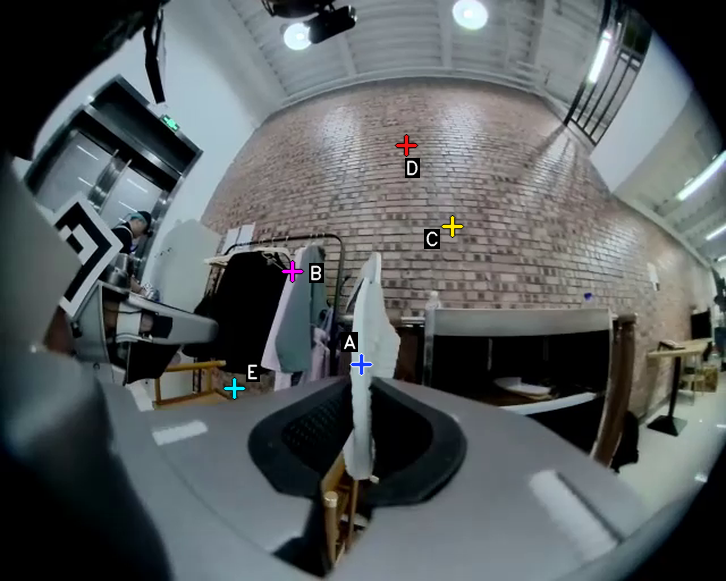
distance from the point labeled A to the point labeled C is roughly 46 inches
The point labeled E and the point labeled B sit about 49 inches from each other.
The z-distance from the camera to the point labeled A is 4 inches.
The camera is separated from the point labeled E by 43 inches.
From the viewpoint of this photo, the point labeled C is 40 inches away.
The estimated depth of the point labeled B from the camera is 26 inches.
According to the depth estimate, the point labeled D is 51 inches from the camera.
